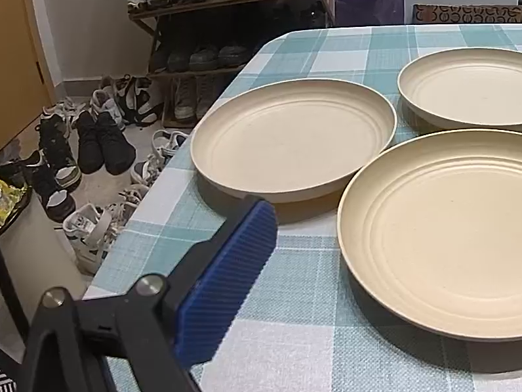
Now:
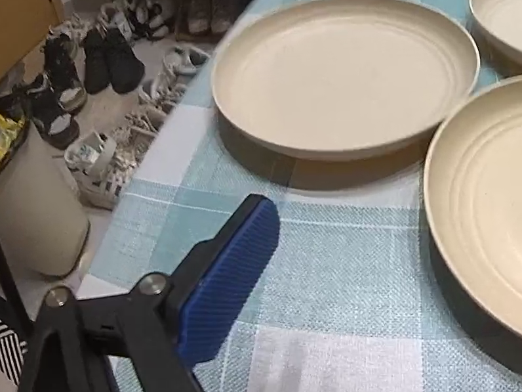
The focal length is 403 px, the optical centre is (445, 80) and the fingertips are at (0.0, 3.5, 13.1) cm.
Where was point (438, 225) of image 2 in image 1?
[348, 243]
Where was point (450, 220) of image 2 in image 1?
[361, 244]
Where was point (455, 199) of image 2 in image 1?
[367, 229]
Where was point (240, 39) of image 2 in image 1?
[212, 118]
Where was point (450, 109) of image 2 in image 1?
[367, 162]
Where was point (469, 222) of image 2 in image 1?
[377, 245]
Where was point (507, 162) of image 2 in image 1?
[414, 201]
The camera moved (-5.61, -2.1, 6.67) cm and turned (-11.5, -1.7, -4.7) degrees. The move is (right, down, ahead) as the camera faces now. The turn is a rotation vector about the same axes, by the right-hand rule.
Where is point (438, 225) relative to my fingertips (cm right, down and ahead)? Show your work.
In image 1: (348, 243)
Lens distortion: too large to triangulate
Depth by eye ≈ 18.0 cm
Right of the camera ≈ -0.3 cm
Down from the camera ≈ 6.8 cm
Offset = (right, down, depth) - fingertips = (-0.3, 6.8, 18.0) - (0.0, 3.5, 13.1) = (-0.3, 3.3, 4.9) cm
Between the fingers? no
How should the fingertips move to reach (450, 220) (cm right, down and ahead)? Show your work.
In image 1: (361, 244)
Lens distortion: too large to triangulate
Depth by eye ≈ 19.1 cm
Right of the camera ≈ 0.2 cm
Down from the camera ≈ 6.9 cm
Offset = (right, down, depth) - fingertips = (0.2, 6.9, 19.1) - (0.0, 3.5, 13.1) = (0.2, 3.4, 6.0) cm
Between the fingers? no
